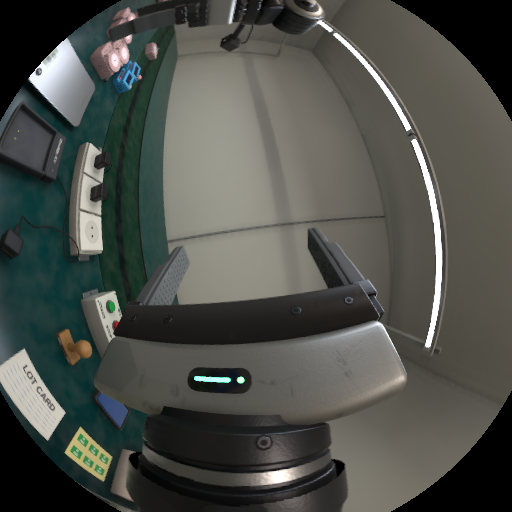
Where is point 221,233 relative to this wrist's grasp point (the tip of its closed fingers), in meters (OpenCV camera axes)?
(-0.210, -0.135, 0.936)

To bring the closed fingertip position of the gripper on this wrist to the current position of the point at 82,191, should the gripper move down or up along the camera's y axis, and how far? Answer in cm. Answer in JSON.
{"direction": "up", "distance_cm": 12.9}

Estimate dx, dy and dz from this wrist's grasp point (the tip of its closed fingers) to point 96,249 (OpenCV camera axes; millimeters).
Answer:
(-352, -6, 126)

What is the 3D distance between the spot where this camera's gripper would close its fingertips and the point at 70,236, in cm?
38.3

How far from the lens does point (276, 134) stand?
1161 millimetres

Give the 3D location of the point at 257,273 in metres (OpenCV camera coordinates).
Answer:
(0.010, 0.116, 1.156)

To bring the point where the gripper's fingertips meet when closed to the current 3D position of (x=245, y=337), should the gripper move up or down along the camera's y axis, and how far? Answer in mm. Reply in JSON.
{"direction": "down", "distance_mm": 35}

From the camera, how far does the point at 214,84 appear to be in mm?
1032

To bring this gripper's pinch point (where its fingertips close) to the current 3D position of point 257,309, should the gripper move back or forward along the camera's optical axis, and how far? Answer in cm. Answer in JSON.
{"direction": "back", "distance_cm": 9.0}

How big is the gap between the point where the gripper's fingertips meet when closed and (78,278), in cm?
38.6

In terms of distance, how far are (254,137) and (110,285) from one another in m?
1.313

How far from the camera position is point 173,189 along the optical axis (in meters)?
1.026

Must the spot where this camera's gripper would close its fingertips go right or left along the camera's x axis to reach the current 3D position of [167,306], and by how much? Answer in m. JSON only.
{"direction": "left", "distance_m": 0.029}

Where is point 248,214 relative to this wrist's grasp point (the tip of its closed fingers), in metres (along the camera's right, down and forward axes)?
(-0.040, -0.267, 0.982)

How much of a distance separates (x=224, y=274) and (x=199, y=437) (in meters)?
1.112

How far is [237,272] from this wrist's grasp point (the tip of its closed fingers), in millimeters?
990

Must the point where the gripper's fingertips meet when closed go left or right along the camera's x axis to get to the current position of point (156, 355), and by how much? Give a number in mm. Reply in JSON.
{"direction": "left", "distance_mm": 25}

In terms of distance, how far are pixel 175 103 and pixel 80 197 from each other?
4.754 ft

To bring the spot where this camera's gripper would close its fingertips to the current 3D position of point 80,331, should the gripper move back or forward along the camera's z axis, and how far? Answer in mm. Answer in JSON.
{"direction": "forward", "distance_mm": 48}

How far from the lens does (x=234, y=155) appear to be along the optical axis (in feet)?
3.614
